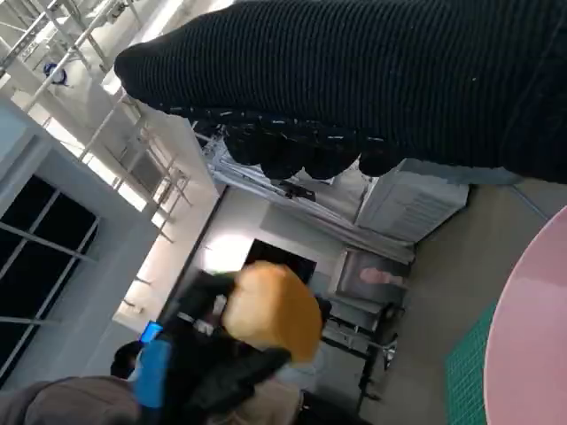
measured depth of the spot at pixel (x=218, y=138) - 4475 millimetres.
